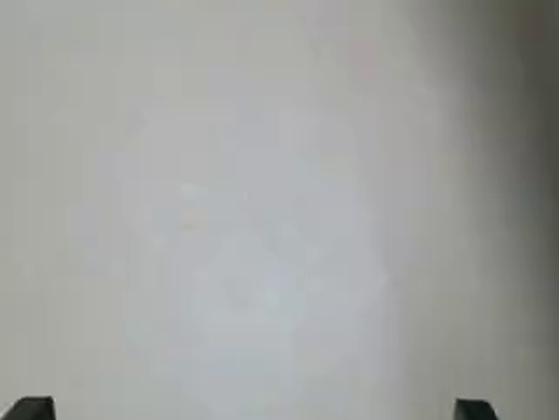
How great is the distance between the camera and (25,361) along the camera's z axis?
2.002 ft

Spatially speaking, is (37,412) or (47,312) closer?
(37,412)

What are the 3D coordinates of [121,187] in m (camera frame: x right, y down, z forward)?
(-0.130, -0.019, 0.561)

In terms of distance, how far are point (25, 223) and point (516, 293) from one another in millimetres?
412

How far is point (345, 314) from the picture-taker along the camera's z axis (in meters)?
0.56

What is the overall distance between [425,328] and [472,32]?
0.24 meters

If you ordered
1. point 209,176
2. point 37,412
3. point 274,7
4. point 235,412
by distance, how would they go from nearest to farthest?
point 37,412
point 274,7
point 209,176
point 235,412

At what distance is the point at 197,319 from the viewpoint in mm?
580

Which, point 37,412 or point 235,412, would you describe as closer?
point 37,412

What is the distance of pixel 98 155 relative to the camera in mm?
556

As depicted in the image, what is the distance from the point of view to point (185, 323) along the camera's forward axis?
22.91 inches

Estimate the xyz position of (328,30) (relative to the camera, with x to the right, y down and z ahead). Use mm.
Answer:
(37, -137, 511)

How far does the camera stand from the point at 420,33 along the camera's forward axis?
1.648 feet

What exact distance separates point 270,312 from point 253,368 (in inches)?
2.11

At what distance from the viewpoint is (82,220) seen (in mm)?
572

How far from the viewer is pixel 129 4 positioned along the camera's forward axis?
52.4 cm

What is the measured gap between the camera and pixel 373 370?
0.57 m

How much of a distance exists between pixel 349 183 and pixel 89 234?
222mm

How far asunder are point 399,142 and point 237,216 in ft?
0.47

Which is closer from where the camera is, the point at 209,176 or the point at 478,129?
the point at 478,129

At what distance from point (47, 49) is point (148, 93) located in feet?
0.29

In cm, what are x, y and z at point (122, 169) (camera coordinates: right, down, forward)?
(-12.8, -3.3, 55.7)

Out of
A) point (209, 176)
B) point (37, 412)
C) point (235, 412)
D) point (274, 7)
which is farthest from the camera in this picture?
point (235, 412)
